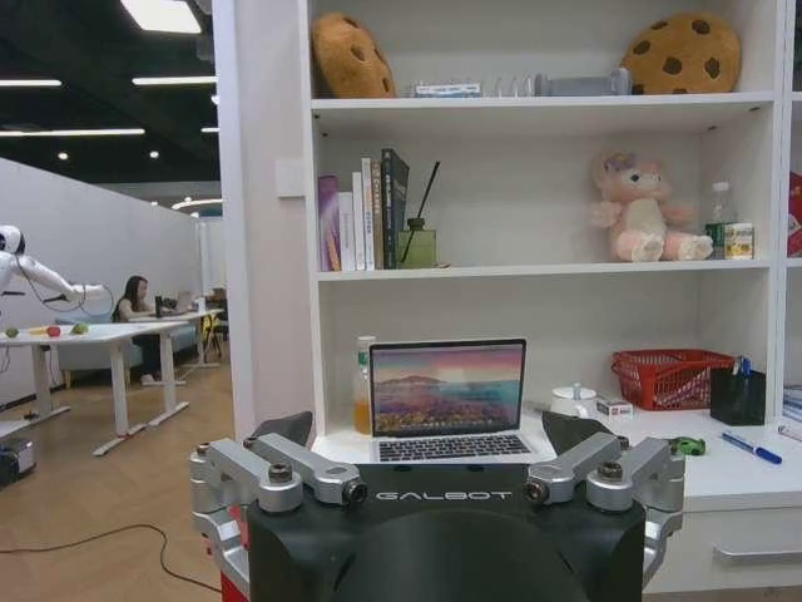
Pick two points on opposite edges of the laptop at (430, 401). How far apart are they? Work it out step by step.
Physical span ≈ 29.1 cm
Edge pixels: (371, 403), (520, 400)
Apparent span = √((520 - 371)² + (403 - 400)²) = 149 px
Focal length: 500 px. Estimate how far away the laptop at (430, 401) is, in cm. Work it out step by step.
Depth = focal length · physical span / apparent span = 500 · 29.1 / 149 = 97.7 cm
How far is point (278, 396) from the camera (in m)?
1.255
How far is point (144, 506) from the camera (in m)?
2.314
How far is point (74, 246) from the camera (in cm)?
461.4
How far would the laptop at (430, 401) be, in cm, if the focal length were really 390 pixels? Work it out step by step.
Depth = focal length · physical span / apparent span = 390 · 29.1 / 149 = 76.2 cm
